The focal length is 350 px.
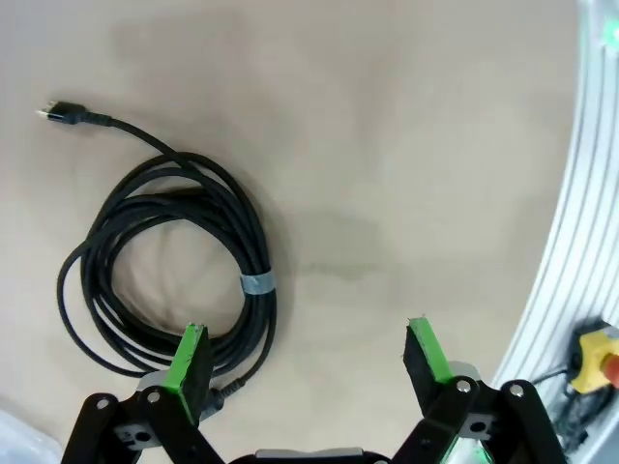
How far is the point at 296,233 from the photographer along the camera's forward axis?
18.7 centimetres

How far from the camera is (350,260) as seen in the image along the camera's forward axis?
191 millimetres

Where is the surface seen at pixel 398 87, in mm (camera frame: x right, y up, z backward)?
(46, 76, -162)

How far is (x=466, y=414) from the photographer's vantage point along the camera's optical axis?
0.268 ft

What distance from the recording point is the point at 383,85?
16.2cm

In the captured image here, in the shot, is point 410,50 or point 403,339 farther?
point 403,339

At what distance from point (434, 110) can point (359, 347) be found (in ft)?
0.476

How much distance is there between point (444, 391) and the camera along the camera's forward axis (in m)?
0.092

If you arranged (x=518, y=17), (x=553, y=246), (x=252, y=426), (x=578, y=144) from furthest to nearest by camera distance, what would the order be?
(x=553, y=246)
(x=578, y=144)
(x=252, y=426)
(x=518, y=17)

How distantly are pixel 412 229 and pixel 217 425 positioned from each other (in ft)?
0.663

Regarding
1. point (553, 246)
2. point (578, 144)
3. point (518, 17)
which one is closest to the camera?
point (518, 17)

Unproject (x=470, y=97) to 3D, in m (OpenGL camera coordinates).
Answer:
(0.086, 0.075, -0.162)

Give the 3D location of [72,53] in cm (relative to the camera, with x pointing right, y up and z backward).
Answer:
(-14.0, 11.0, -15.4)

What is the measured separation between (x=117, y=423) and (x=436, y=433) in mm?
90

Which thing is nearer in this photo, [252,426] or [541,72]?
[541,72]

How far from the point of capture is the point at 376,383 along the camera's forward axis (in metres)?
0.220

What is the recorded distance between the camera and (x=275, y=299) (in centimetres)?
19.3

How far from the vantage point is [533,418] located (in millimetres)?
75

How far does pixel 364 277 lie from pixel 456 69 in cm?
12.5

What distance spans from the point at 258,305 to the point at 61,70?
0.186 m

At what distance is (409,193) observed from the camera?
179 mm

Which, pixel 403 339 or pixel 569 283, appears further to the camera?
pixel 569 283

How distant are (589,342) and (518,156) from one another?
354mm
